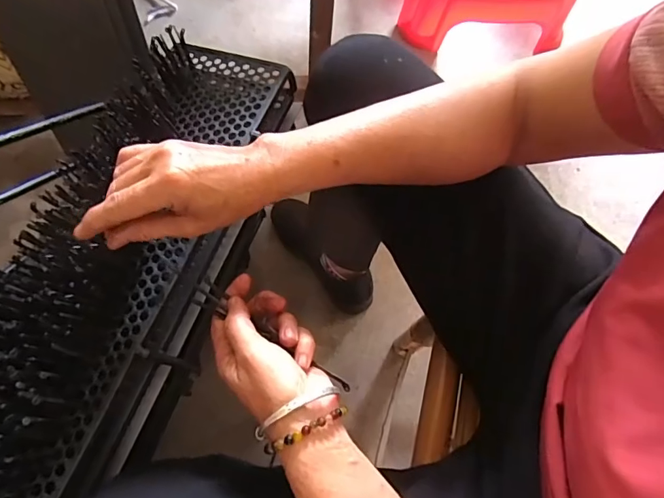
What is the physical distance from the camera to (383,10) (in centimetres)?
108.6

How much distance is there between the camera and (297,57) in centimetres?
100.8

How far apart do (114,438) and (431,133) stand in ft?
1.146

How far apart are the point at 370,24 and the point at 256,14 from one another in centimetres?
28.1

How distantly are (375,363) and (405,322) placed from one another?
95 mm

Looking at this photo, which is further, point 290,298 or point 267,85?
point 290,298

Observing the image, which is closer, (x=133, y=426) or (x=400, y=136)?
(x=400, y=136)

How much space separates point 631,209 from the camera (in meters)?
0.901

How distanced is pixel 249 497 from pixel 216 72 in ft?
1.299

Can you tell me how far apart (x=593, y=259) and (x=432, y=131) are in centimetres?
20.4

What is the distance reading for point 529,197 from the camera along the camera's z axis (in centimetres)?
42.5

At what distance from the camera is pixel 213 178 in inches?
11.58

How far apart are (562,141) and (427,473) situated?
295mm

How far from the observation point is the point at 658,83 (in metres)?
0.247

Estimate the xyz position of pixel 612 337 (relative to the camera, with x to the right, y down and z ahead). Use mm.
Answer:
(164, 51, 274)

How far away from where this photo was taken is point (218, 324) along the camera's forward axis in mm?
348

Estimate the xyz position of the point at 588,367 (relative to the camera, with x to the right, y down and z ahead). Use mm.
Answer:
(155, 71, 284)

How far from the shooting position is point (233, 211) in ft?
1.020

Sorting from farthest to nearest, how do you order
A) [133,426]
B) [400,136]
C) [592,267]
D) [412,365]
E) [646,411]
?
[412,365] → [592,267] → [133,426] → [400,136] → [646,411]

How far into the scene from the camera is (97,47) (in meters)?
0.575

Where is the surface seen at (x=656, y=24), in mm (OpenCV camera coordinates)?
(178, -124, 248)

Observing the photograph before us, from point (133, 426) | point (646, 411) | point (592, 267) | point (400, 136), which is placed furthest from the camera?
point (592, 267)
